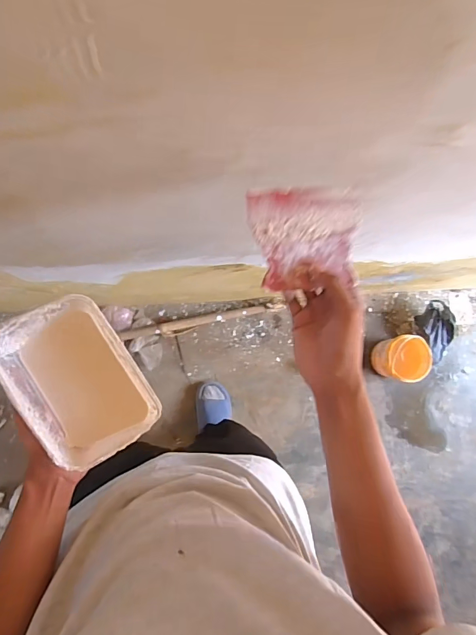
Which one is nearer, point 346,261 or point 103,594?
point 103,594

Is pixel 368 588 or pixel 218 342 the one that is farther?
pixel 218 342

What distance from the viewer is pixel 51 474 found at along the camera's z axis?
43.6cm

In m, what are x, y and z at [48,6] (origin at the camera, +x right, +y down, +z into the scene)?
(-0.107, -0.175, 0.230)

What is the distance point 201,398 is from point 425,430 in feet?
2.667

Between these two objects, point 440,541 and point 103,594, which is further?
point 440,541

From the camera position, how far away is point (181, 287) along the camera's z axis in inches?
55.83

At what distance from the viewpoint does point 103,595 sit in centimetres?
34.2

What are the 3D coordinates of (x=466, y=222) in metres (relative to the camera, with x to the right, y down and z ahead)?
(0.794, -0.331, 1.423)

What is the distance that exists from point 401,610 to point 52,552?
343 millimetres

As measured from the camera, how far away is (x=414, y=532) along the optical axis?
0.398 m

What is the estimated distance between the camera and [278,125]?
41.5 centimetres

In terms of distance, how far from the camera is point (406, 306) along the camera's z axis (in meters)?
1.502

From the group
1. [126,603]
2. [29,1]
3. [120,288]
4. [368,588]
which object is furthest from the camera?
[120,288]

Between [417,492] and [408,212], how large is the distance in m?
0.931

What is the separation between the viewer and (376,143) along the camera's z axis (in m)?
0.405

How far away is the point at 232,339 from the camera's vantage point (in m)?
1.450

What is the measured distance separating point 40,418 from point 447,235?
1393 mm

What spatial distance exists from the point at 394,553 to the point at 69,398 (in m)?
1.328

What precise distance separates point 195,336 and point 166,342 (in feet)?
0.332

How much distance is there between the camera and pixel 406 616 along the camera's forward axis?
0.375 meters

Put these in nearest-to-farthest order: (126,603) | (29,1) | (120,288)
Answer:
(29,1), (126,603), (120,288)

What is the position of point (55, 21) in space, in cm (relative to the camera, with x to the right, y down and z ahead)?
(-10.7, -17.3, 24.0)
